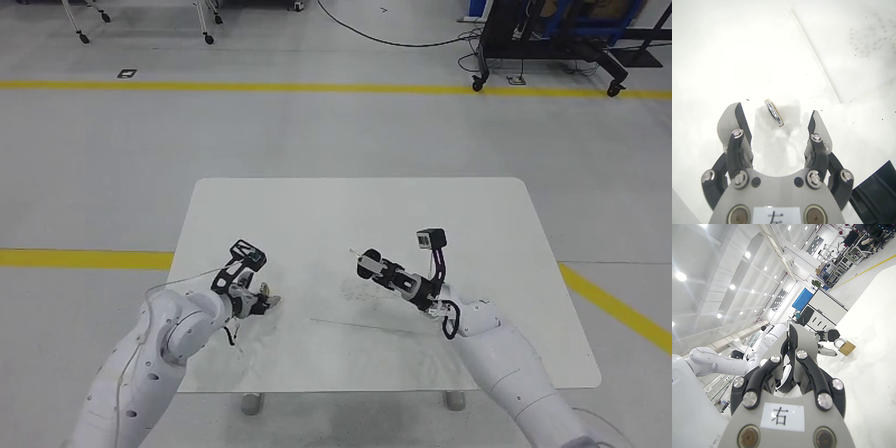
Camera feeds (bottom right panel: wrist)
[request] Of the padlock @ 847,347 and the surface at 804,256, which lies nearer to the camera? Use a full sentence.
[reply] Comparing the padlock @ 847,347 and the surface at 804,256, the smaller distance from the camera belongs to the padlock @ 847,347.
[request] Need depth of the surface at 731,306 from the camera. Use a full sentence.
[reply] The range from the camera to the surface at 731,306 is 4.44 m.
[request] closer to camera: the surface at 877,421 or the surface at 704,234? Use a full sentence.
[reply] Between the surface at 877,421 and the surface at 704,234, the lens is nearest to the surface at 877,421.
